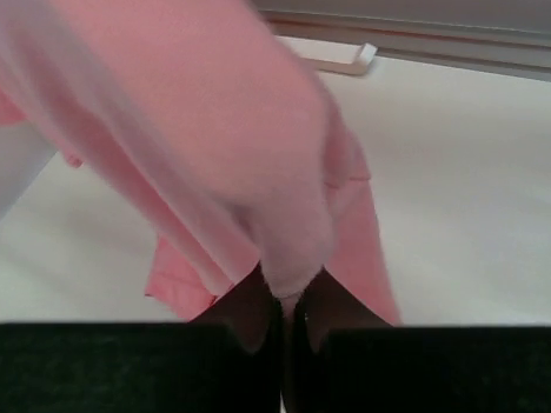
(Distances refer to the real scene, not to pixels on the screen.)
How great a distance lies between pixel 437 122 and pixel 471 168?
0.216 ft

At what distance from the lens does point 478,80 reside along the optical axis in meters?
0.47

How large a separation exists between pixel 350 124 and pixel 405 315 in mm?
221

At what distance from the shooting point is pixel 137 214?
56.0 centimetres

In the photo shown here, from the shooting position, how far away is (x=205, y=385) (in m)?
0.04

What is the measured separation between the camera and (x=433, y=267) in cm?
39.0

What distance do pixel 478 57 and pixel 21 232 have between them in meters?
0.62

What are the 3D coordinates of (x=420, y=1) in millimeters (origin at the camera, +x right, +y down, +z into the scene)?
(185, -261, 566)

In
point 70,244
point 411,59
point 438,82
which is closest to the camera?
point 438,82

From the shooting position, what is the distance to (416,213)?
16.54 inches

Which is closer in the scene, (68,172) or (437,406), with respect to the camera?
(437,406)

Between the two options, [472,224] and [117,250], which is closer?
[472,224]

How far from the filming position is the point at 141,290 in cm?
50.0

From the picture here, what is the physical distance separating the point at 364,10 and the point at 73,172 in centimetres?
46.8

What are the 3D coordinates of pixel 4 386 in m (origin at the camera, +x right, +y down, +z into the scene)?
(-0.019, 0.013, 0.033)

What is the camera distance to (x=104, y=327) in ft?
0.12

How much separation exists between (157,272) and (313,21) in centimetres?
41.6

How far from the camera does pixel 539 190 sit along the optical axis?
0.39m

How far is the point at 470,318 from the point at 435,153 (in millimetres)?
164

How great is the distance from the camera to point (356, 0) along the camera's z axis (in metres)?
0.62

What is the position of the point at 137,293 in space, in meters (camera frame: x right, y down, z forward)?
(-0.147, 0.093, 0.501)

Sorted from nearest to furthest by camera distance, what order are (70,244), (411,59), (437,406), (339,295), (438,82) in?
(437,406), (339,295), (438,82), (411,59), (70,244)

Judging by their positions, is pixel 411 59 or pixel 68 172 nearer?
pixel 411 59
